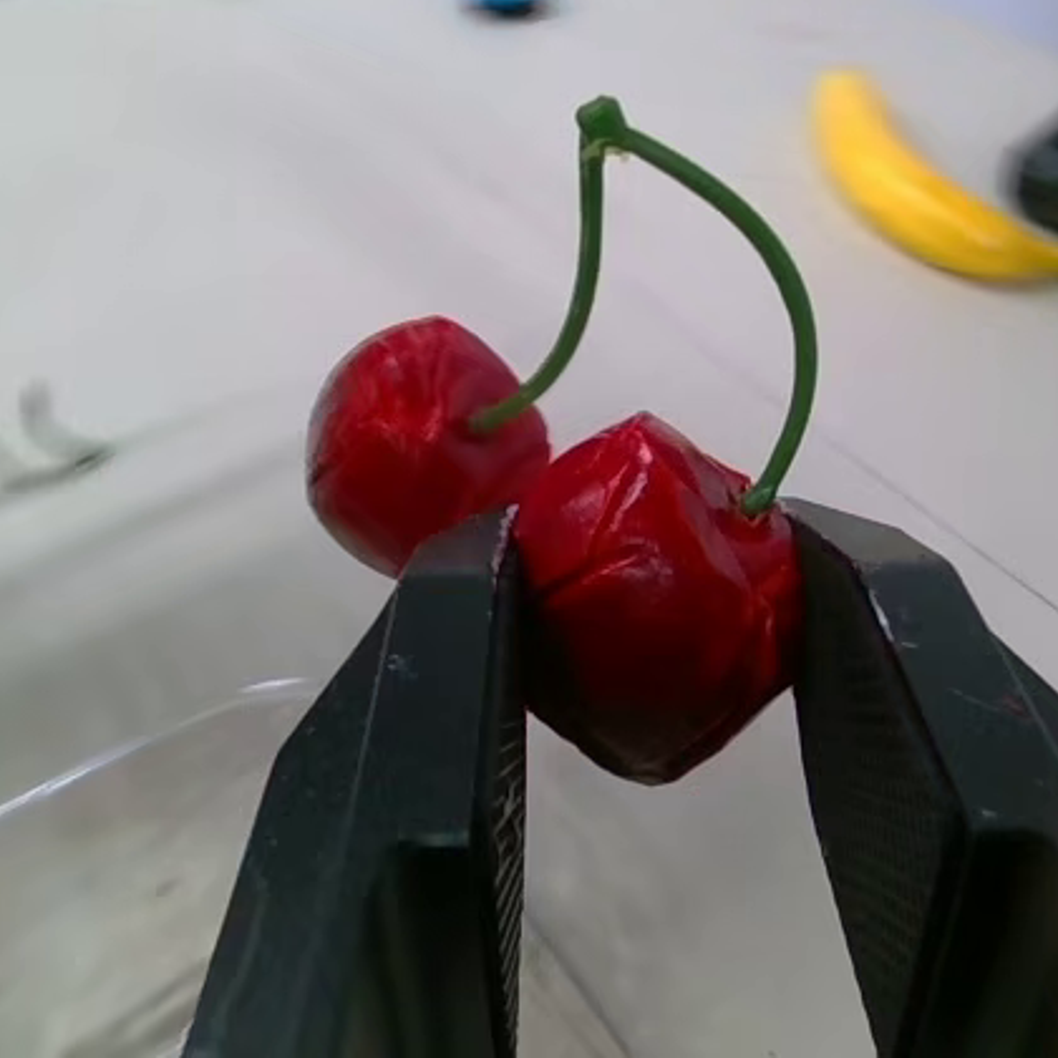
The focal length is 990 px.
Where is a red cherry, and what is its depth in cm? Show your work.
Position in the image: (399, 467)
Endpoints: (310, 500), (512, 376)
Size in the image = sqrt((512 - 310)**2 + (500 - 376)**2) = 237 px
Real size ~ 2.6 cm
Depth = focal length * real size / size in the image = 990 * 2.6 / 237 = 10.9 cm
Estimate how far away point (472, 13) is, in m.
0.59
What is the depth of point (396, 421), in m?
0.10
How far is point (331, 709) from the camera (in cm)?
6.7
